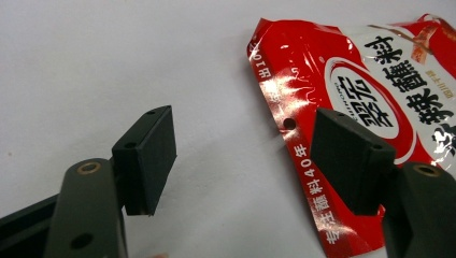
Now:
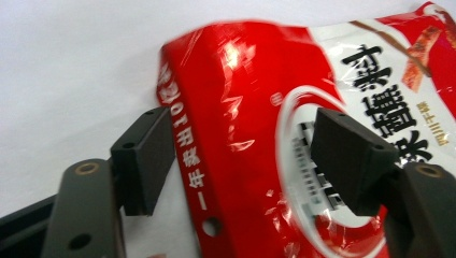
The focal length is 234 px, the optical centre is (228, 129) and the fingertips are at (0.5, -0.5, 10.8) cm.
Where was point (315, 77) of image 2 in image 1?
[346, 53]
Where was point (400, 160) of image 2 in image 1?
[418, 108]
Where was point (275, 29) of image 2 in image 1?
[316, 25]
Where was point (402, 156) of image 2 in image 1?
[418, 104]
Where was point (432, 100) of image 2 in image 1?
[437, 69]
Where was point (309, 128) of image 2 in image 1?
[345, 80]
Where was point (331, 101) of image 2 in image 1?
[359, 68]
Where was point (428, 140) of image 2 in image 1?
[438, 94]
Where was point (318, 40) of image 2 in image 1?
[346, 34]
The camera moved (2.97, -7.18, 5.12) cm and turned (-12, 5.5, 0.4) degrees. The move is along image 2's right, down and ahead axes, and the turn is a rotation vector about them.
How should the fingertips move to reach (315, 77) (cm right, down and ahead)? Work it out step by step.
Same point in image 1: (346, 53)
Lens distortion: small
Without the rotation = (346, 53) rotated by (12, -5.5, -0.4) degrees = (328, -2)
Disparity in y = -2 - 77 = -79 px
Pixels from centre = -2 - 129 = -131 px
Depth = (focal length × move down - pixels from centre × move ahead) / disparity = (234 × (-7.18) - (-131) × 5.12) / (-79) = (-1680.12 - (-670.72)) / (-79) = -1009.4 / (-79) = 12.8 cm
Right of the camera = (x - centre x) × depth / focal length = (315 - 228) × 12.8 / 234 = 4.8 cm
Down from the camera = (y - centre y) × depth / focal length = (77 - 129) × 12.8 / 234 = -2.8 cm
From the fingertips = (right, down, depth) - fingertips = (4.8, -2.8, 12.8) - (0.5, -0.5, 10.8) = (4.3, -2.3, 2.0) cm
Is that point where the fingertips would close? no
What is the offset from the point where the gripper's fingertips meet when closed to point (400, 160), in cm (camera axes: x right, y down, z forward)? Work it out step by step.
Same point in image 1: (418, 108)
Lens distortion: small
Without the rotation = (418, 108) rotated by (12, -5.5, -0.4) degrees = (390, 59)
Disparity in y = 59 - 160 = -101 px
Pixels from centre = 59 - 129 = -70 px
Depth = (focal length × move down - pixels from centre × move ahead) / disparity = (234 × (-7.18) - (-70) × 5.12) / (-101) = (-1680.12 - (-358.4)) / (-101) = -1321.72 / (-101) = 13.1 cm
Right of the camera ≈ 9.8 cm
Down from the camera ≈ 1.8 cm
From the fingertips = (right, down, depth) - fingertips = (9.8, 1.8, 13.1) - (0.5, -0.5, 10.8) = (9.3, 2.3, 2.3) cm
Is that point where the fingertips would close? no
